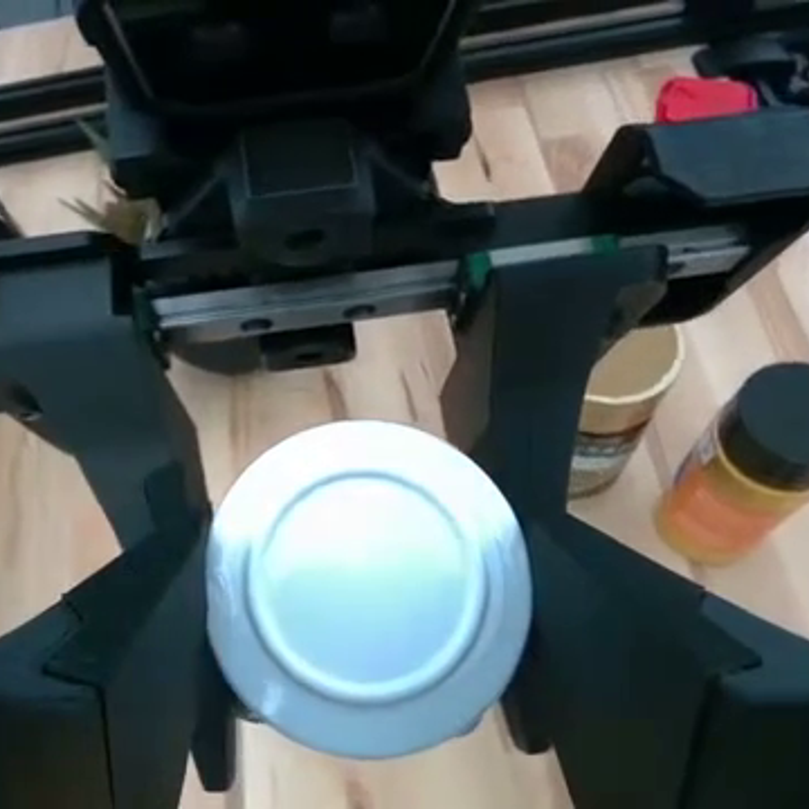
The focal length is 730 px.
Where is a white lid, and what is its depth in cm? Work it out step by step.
Position in the image: (367, 589)
Opposite edges: (369, 421), (369, 758)
Size in the image = 758 - 421 = 337 px
Actual size: about 4.4 cm
Distance from the camera = focal length * actual size / size in the image = 730 * 4.4 / 337 = 9.5 cm
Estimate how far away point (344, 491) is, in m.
0.100
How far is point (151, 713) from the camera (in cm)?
7.1
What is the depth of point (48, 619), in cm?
6.9
